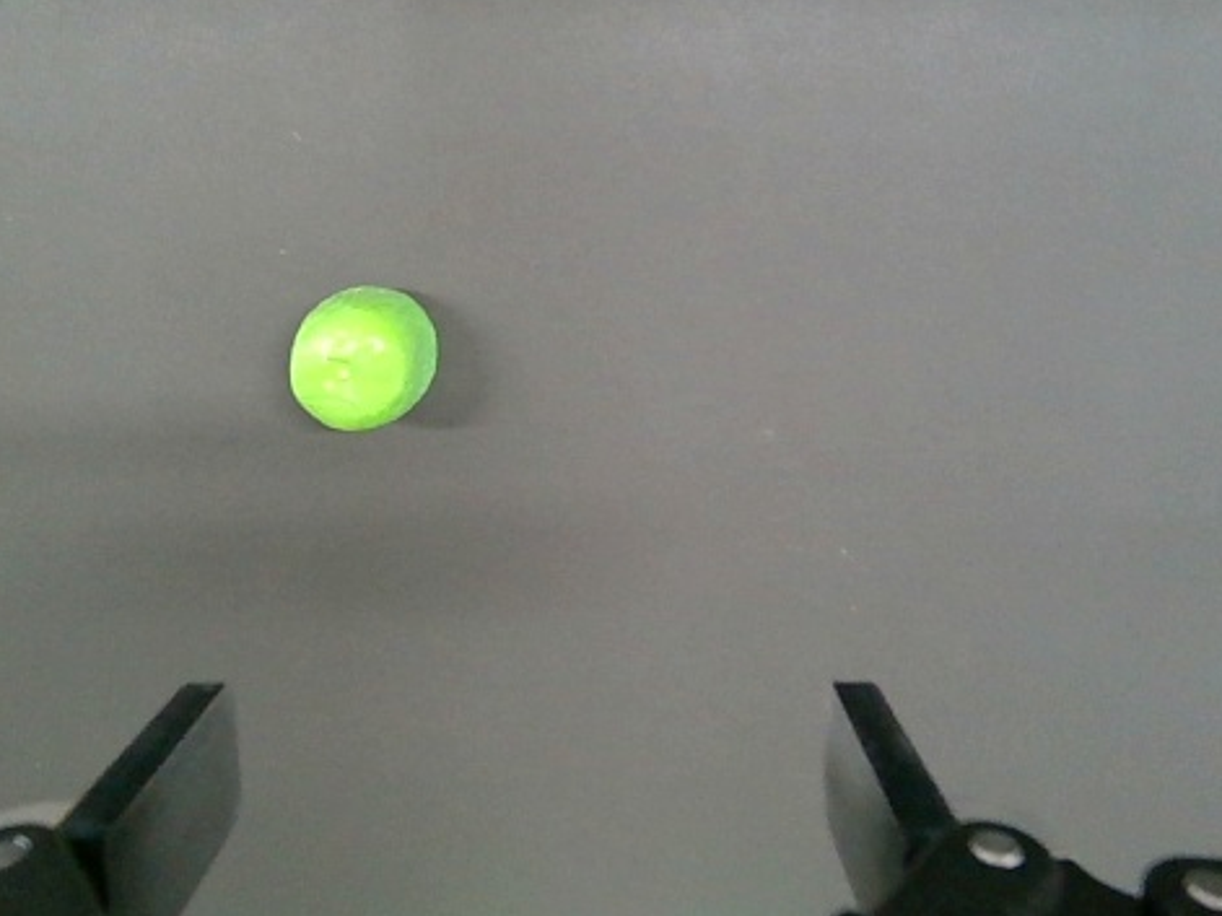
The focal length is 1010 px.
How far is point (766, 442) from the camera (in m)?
0.58
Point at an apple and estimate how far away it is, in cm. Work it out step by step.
Pixel: (364, 361)
Edges: (289, 359), (437, 359)
Size in the image = 437 - 289 = 148 px
Real size ≈ 7.7 cm
Depth = focal length × real size / size in the image = 1010 × 7.7 / 148 = 52.5 cm
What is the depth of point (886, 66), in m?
0.53
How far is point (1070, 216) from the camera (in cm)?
54.6
